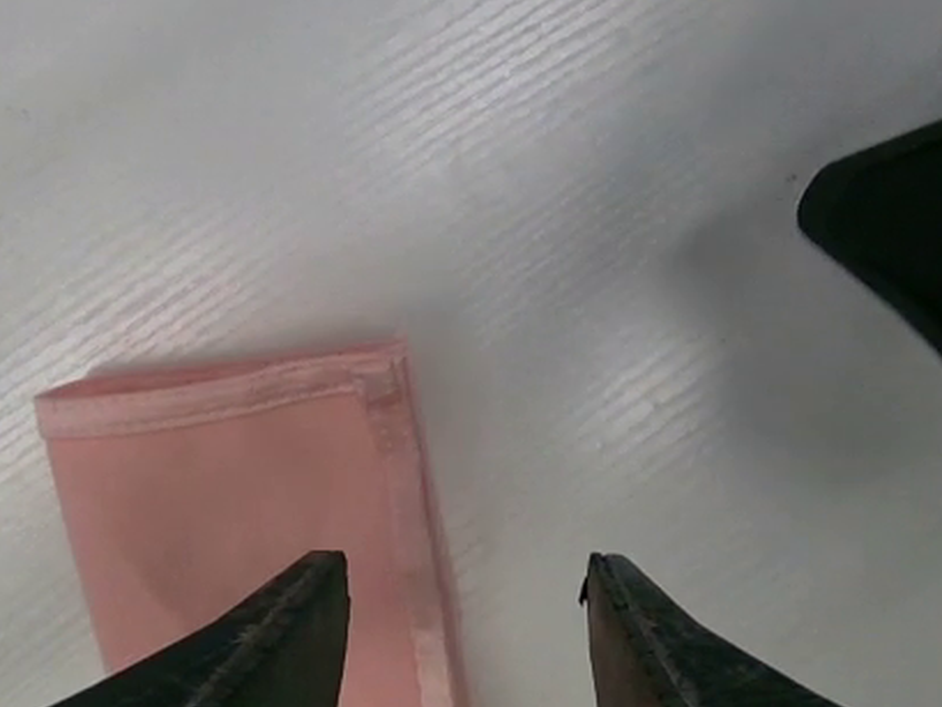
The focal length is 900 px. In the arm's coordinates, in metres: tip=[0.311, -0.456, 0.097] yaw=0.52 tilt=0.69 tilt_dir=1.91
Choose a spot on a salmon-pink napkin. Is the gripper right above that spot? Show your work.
Salmon-pink napkin: pixel (201, 480)
Going straight down, the gripper lands at: (433, 471)
Offset right in the picture ≈ -0.056 m
Offset up in the picture ≈ 0.001 m
Picture right, in the arm's axes = (cos(yaw), sin(yaw)) = (cos(0.52), sin(0.52)) = (0.868, 0.497)
Picture up, in the arm's axes = (-sin(yaw), cos(yaw)) = (-0.497, 0.868)
Move = offset right * picture right + offset up * picture up = -0.056 * (0.868, 0.497) + 0.001 * (-0.497, 0.868) = (-0.049, -0.027) m
Goal = tip + move = (0.311, -0.456) + (-0.049, -0.027) = (0.262, -0.483) m
Length of the move = sqrt((-0.049)^2 + (-0.027)^2) = 0.056 m
Lined up (within 0.02 m)? 0.056 >= 0.02, so no
